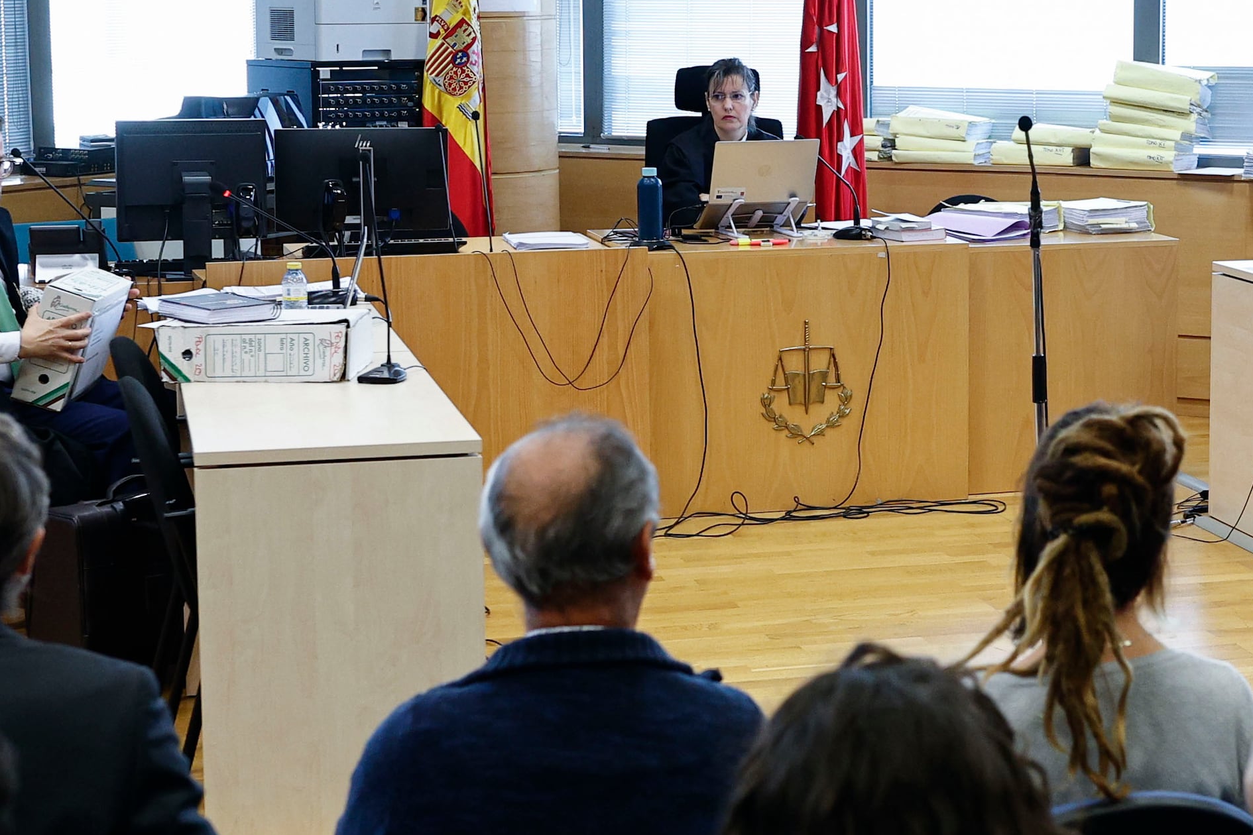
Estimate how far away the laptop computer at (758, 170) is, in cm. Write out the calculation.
Edge pixels: (711, 171), (817, 170)
Actual size ≈ 31.6 cm
Size in the image = √((817 - 711)² + (171 - 170)²) = 106 px
Focal length ≈ 2480 px
Distance = focal length · actual size / size in the image = 2480 · 31.6 / 106 = 739.3 cm
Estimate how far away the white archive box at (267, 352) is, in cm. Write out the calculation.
Edge pixels: (156, 348), (352, 348)
Actual size ≈ 38.3 cm
Size in the image = 352 - 156 = 196 px
Distance = focal length · actual size / size in the image = 2480 · 38.3 / 196 = 484.6 cm
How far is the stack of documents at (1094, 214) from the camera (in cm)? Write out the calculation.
Edge pixels: (1049, 226), (1152, 222)
Actual size ≈ 31.6 cm
Size in the image = √((1152 - 1049)² + (226 - 222)²) = 103 px
Distance = focal length · actual size / size in the image = 2480 · 31.6 / 103 = 760.9 cm
